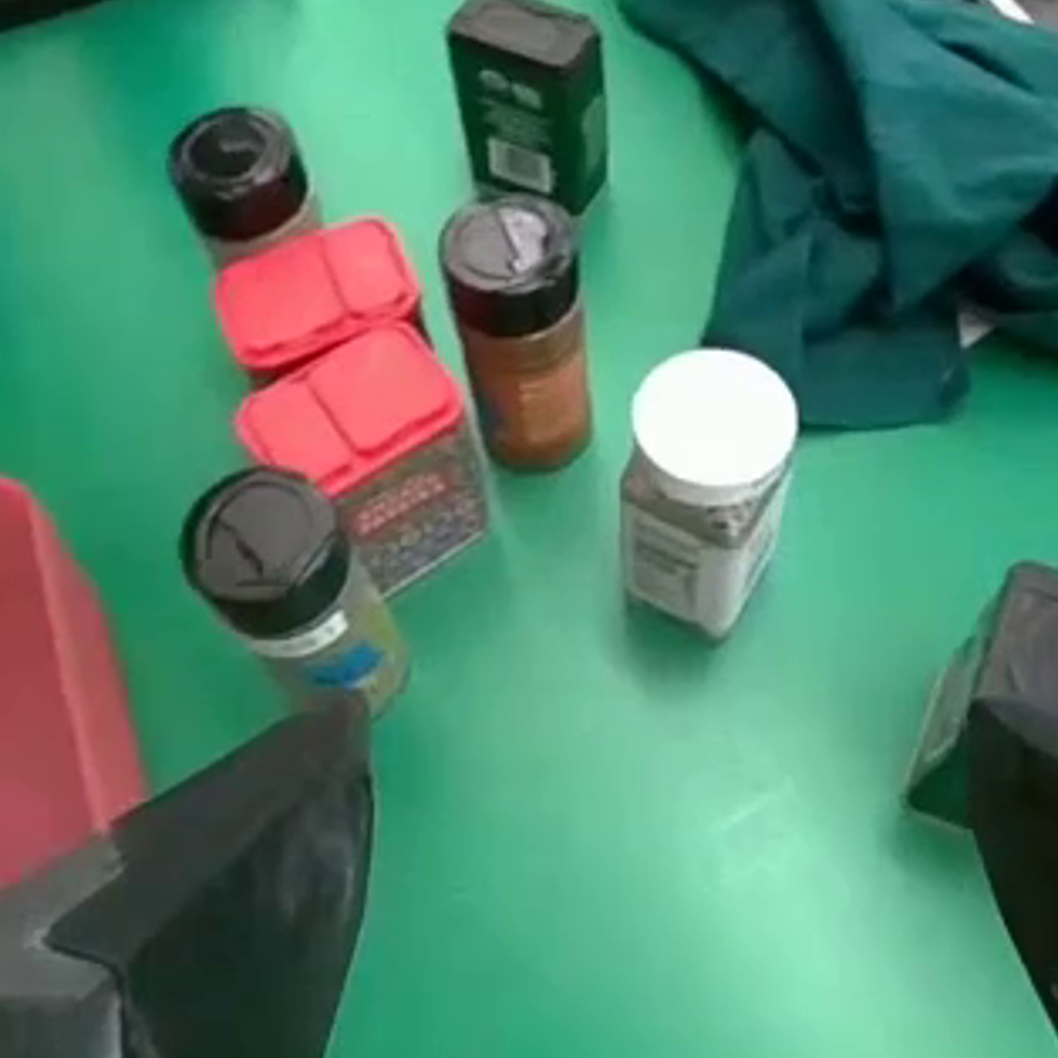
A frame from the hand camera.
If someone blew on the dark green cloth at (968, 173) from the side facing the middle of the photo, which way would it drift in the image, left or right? right
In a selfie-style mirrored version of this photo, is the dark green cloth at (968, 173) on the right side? no
